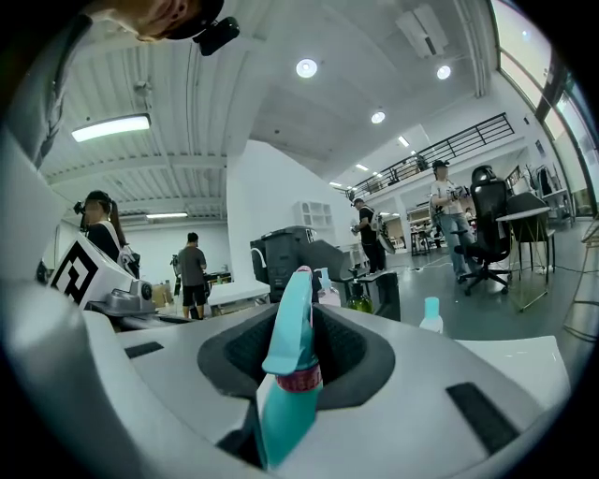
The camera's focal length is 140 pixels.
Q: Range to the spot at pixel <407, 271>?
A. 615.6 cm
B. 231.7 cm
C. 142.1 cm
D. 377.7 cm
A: B.
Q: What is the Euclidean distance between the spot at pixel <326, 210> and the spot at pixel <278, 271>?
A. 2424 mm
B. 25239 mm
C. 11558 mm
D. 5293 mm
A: A.
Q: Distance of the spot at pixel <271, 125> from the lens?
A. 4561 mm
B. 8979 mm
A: A.
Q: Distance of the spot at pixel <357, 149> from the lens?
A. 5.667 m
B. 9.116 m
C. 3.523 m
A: A.
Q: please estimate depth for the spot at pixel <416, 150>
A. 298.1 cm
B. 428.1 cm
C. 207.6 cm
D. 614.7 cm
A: B.
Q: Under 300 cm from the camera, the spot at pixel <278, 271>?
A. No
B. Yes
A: B.
